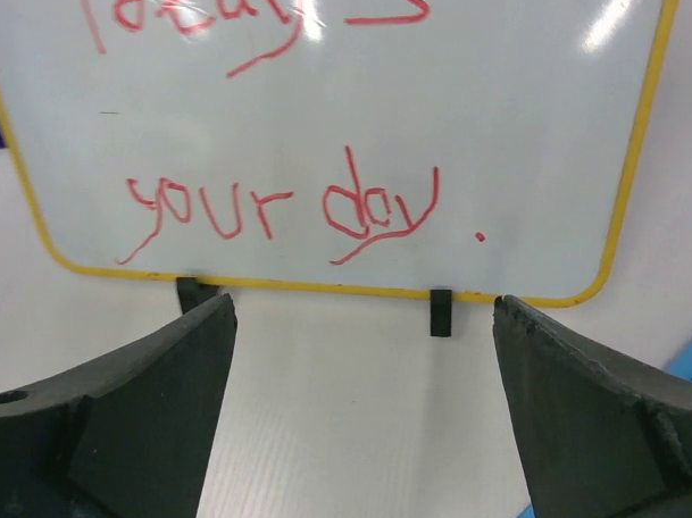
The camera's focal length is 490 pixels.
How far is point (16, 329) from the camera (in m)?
0.338
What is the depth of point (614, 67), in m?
0.203
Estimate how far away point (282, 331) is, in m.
0.322
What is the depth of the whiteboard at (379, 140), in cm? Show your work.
Physical size ≈ 34.7 cm
Edge pixels: (7, 140), (640, 140)
Size in the image = 640 - 7 = 633 px
Depth = focal length × physical size / size in the image = 490 × 34.7 / 633 = 26.9 cm
